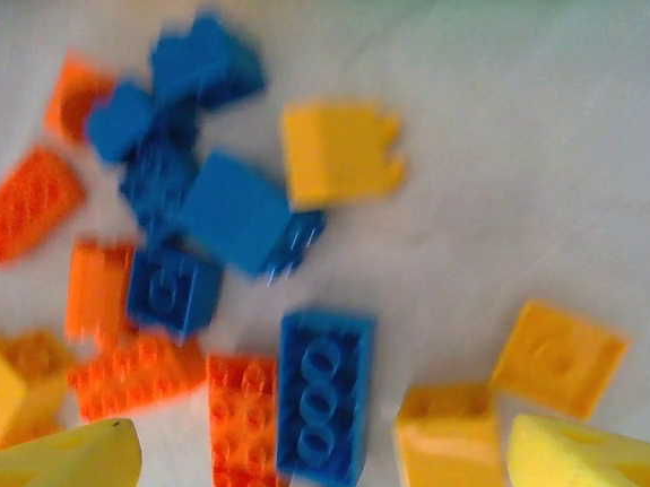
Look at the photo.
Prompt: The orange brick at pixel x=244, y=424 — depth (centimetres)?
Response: About 17.6 centimetres.

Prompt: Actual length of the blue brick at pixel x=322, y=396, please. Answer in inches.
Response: About 2.6 inches.

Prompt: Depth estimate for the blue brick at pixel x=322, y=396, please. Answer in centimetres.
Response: About 16.5 centimetres.

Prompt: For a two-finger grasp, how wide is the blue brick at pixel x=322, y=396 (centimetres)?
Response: About 3.4 centimetres.

